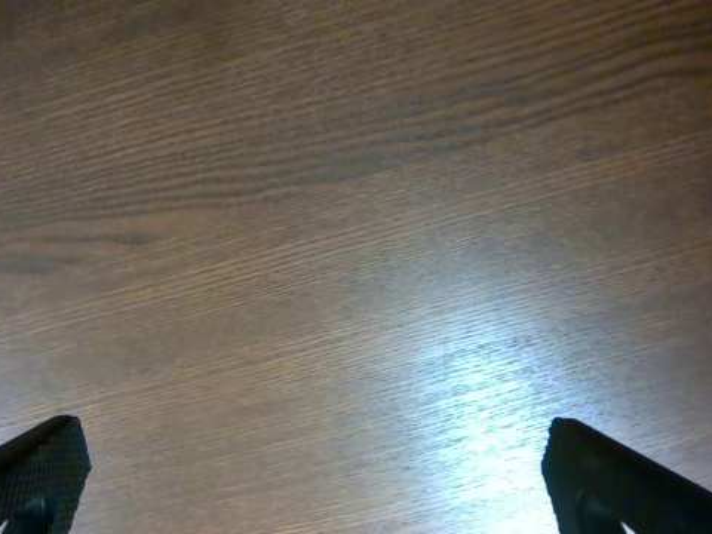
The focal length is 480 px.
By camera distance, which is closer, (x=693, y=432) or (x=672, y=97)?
(x=672, y=97)

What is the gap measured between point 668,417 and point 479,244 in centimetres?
15.3

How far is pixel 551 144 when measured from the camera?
0.232 metres

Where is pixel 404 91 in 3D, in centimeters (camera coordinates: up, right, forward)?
(7.9, 2.1, 21.8)

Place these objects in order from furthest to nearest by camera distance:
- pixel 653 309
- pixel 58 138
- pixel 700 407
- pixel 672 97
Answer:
pixel 700 407
pixel 653 309
pixel 672 97
pixel 58 138

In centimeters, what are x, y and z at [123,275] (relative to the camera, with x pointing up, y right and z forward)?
(-0.4, -11.4, 22.7)

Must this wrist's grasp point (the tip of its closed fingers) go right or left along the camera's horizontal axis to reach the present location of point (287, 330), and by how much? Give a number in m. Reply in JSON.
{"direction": "left", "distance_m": 0.026}

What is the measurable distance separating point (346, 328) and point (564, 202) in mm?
122

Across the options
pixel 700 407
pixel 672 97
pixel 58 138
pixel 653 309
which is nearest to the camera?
pixel 58 138

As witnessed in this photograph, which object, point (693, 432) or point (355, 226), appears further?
point (693, 432)

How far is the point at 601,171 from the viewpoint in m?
0.239

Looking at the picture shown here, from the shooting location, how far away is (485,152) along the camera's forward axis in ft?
0.754

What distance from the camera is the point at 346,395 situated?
0.846 ft

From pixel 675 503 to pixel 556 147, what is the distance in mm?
195

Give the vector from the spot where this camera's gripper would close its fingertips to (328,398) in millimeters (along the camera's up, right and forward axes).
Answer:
(-36, -6, 163)

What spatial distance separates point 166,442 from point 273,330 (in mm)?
89

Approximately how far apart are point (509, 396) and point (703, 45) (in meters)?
0.188

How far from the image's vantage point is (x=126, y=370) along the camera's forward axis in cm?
24.1

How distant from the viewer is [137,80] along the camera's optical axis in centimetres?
20.4

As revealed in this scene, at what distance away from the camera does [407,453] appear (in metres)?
0.272

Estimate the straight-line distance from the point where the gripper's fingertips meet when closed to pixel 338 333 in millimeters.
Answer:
153

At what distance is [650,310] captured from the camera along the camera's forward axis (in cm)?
26.2

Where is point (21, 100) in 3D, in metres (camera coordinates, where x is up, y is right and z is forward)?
(0.075, -0.150, 0.200)

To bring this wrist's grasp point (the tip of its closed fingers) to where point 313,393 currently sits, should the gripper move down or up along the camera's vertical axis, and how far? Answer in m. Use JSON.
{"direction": "down", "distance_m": 0.033}

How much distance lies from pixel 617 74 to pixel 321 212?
147mm

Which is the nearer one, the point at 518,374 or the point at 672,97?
the point at 672,97

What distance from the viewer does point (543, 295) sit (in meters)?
0.254
